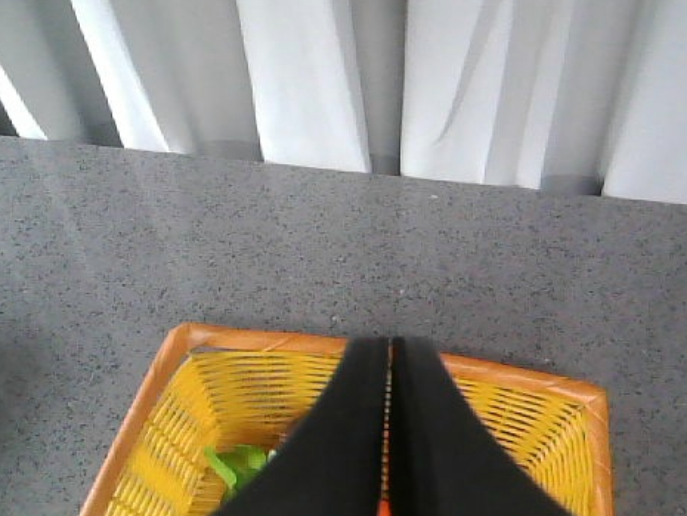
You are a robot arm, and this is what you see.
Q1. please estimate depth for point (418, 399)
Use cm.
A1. 9.1 centimeters

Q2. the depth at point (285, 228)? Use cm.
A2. 62.9 centimeters

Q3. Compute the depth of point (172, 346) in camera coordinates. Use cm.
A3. 48.2 centimeters

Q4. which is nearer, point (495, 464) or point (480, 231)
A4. point (495, 464)

